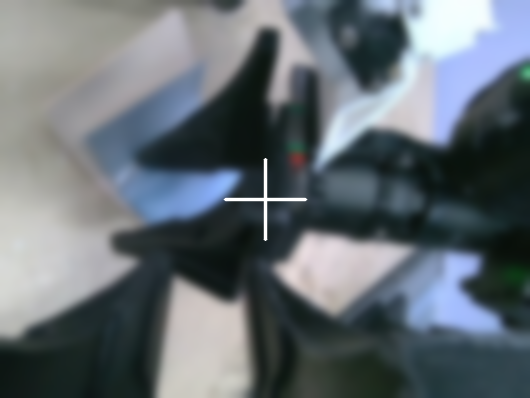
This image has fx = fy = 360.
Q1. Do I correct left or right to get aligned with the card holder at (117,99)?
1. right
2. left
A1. 2

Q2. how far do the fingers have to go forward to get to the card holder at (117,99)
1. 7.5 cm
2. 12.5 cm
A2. 2

